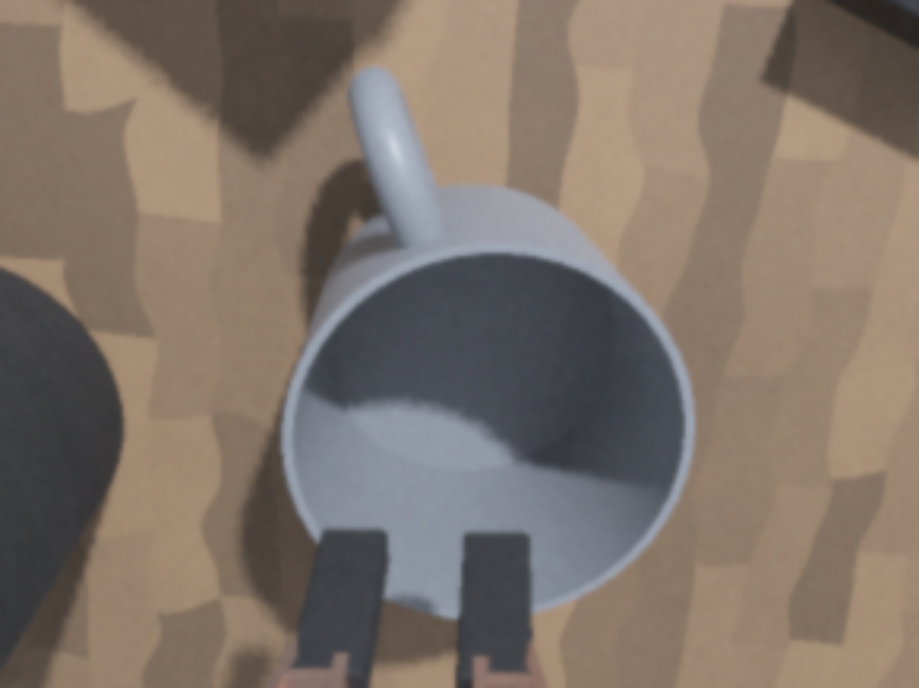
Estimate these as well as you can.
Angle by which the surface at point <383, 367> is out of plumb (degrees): 90°
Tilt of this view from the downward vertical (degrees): 19°
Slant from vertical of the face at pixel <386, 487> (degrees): 0°
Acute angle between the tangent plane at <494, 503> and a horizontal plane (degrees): 90°
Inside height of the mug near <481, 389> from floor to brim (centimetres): 6 centimetres
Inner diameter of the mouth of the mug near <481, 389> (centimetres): 7 centimetres
